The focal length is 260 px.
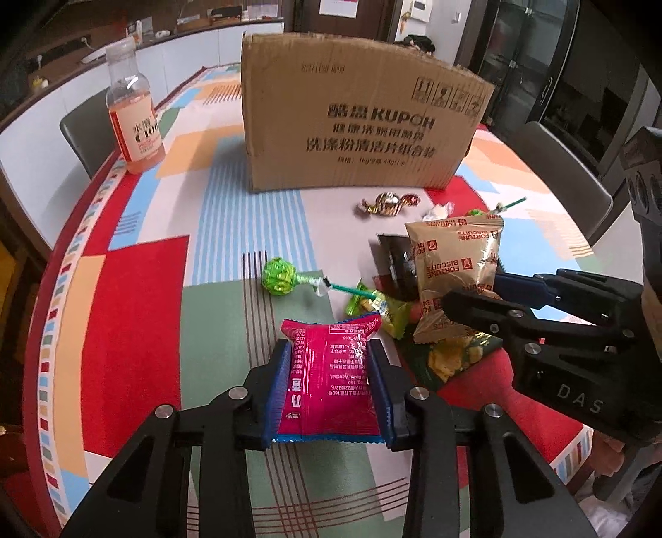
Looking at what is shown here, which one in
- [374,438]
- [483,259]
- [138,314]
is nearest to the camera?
[374,438]

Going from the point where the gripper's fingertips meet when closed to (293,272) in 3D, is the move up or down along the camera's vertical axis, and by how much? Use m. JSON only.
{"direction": "up", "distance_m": 0.041}

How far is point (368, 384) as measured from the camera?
109mm

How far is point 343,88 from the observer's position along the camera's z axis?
0.511 feet

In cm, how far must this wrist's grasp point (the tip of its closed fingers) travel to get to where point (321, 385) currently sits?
2.7

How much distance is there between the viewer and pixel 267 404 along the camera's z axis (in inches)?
2.94

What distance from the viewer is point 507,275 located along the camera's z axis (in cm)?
13.1

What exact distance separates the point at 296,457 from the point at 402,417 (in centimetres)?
9.0

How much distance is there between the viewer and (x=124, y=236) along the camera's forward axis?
0.20m

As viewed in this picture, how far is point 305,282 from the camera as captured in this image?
0.569ft

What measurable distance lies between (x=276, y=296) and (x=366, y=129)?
0.531 feet

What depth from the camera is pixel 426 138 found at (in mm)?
209

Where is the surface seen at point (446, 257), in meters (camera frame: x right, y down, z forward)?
(0.069, -0.014, 0.137)

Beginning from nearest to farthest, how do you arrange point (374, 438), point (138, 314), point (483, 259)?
1. point (374, 438)
2. point (483, 259)
3. point (138, 314)

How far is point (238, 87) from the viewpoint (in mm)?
474

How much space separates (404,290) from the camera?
0.18 meters

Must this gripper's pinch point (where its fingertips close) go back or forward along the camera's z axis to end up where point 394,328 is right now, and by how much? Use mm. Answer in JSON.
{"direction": "forward", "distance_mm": 34}

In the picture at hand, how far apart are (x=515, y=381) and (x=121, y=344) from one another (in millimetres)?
235

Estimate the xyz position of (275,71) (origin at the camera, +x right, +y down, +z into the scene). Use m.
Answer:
(-0.038, -0.151, 0.134)

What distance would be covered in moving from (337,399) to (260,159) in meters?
0.20

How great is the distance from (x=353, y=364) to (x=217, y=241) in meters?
0.16

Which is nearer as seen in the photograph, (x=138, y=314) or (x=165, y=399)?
(x=165, y=399)

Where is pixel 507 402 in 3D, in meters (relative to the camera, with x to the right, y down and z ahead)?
(0.142, 0.095, 0.147)

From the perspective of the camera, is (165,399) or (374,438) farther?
(165,399)

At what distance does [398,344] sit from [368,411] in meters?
0.07

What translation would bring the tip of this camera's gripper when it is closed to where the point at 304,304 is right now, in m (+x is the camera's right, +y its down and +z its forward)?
(-0.016, -0.019, 0.049)

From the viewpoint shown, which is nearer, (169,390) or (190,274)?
(169,390)
